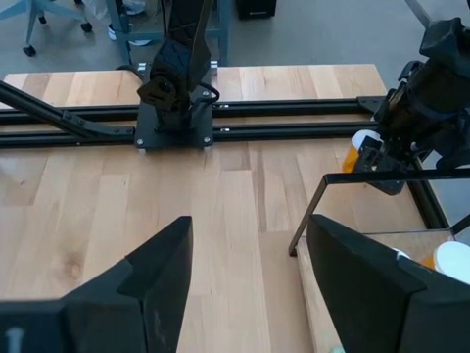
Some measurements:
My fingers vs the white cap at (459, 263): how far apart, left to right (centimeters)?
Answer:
22.4 centimeters right
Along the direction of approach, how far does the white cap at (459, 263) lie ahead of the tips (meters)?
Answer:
About 0.160 meters
